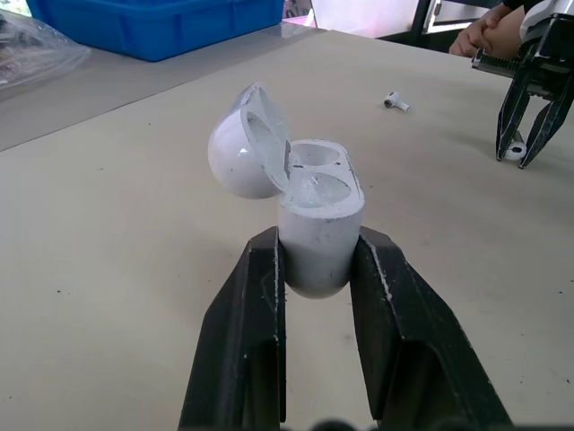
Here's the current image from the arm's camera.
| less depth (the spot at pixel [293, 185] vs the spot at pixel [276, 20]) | The spot at pixel [293, 185] |
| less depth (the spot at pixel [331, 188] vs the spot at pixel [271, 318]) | The spot at pixel [271, 318] |
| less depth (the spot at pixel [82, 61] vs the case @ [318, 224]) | The case @ [318, 224] |
